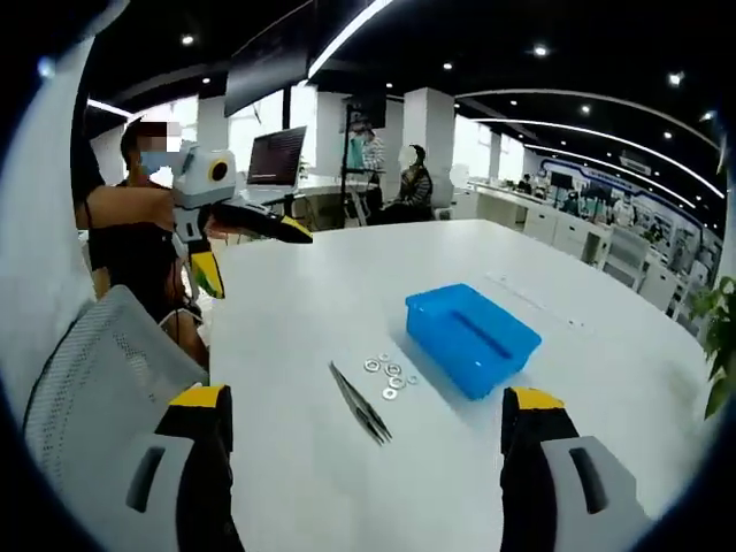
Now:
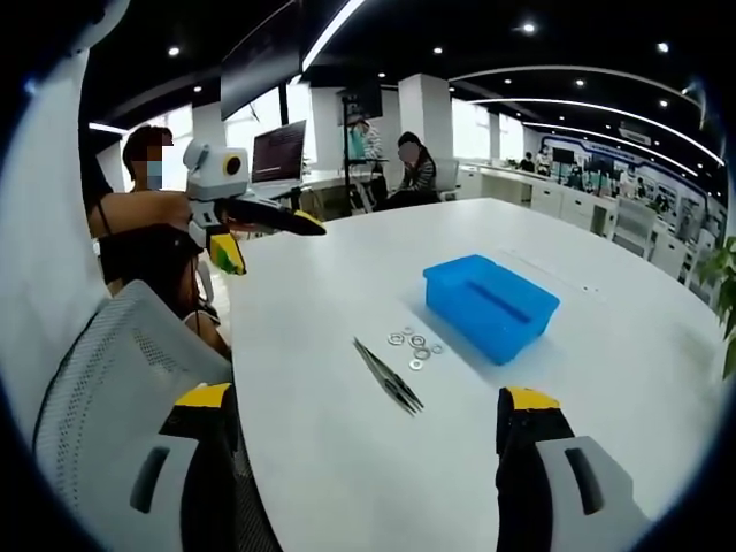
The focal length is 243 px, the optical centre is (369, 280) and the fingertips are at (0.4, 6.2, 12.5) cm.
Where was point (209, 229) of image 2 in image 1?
[191, 245]
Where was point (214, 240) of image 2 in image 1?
[194, 260]
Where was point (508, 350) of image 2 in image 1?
[484, 385]
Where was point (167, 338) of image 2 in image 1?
[147, 346]
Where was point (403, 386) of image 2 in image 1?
[374, 415]
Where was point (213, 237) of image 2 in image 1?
[193, 256]
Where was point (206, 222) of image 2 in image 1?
[188, 236]
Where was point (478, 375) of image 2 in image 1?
[452, 409]
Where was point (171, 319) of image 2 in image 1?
[152, 326]
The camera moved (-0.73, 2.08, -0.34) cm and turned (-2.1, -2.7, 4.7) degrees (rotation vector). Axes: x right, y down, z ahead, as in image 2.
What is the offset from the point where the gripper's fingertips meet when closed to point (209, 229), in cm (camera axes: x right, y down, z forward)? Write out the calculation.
In image 1: (191, 245)
Lens distortion: too large to triangulate
Depth ≈ 19.6 cm
Right of the camera ≈ -15.5 cm
Down from the camera ≈ -5.0 cm
From the fingertips = (right, down, depth) − fingertips = (-15.5, -5.0, 19.6) − (0.4, 6.2, 12.5) = (-15.9, -11.2, 7.1) cm
Would closing now pinch that exact spot? no
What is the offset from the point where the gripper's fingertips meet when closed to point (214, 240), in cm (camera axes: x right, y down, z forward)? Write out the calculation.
In image 1: (194, 260)
Lens distortion: too large to triangulate
Depth ≈ 18.7 cm
Right of the camera ≈ -14.1 cm
Down from the camera ≈ -3.6 cm
From the fingertips = (right, down, depth) − fingertips = (-14.1, -3.6, 18.7) − (0.4, 6.2, 12.5) = (-14.5, -9.8, 6.2) cm
Would closing now pinch that exact spot? no
